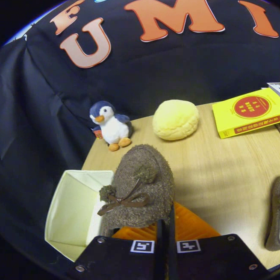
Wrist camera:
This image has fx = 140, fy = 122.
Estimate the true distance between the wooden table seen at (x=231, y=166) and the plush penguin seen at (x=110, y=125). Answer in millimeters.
463mm
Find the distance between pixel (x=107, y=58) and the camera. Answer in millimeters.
576mm
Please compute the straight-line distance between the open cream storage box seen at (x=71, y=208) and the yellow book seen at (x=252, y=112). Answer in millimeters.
649mm
